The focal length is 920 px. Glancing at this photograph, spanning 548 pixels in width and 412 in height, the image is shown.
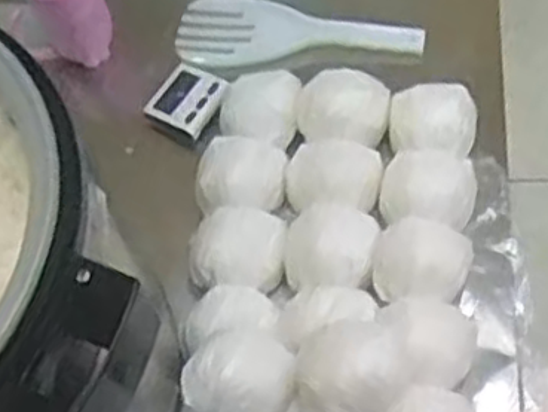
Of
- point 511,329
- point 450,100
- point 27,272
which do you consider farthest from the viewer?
point 450,100

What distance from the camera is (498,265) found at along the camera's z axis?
2.630 feet

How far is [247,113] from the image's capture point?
88.8 centimetres

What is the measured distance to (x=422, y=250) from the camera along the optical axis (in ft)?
2.59

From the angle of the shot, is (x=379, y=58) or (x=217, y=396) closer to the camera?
(x=217, y=396)

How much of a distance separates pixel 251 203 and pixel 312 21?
22.2 cm

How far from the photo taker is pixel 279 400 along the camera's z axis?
27.42 inches

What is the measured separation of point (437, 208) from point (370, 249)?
71 mm

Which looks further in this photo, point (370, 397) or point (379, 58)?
point (379, 58)

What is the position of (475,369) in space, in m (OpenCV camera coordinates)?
(0.168, 0.136, 0.749)

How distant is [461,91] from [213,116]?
242mm

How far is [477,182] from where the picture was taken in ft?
2.80

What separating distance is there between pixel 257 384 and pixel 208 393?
3.8 centimetres

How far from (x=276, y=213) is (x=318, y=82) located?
0.14 meters

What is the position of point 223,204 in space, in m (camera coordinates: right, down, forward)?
(-0.046, -0.001, 0.854)

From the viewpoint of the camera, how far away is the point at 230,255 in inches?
31.96

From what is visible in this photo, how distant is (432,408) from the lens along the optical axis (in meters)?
0.71

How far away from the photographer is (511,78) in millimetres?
2254

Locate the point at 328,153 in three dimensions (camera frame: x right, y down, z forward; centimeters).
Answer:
(5.1, -4.8, 85.6)

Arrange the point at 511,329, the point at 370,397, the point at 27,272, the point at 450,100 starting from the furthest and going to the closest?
the point at 450,100 → the point at 511,329 → the point at 370,397 → the point at 27,272

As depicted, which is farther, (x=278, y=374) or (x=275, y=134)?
(x=275, y=134)

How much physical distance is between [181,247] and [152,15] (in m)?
0.28

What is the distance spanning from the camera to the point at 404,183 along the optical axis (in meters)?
0.82
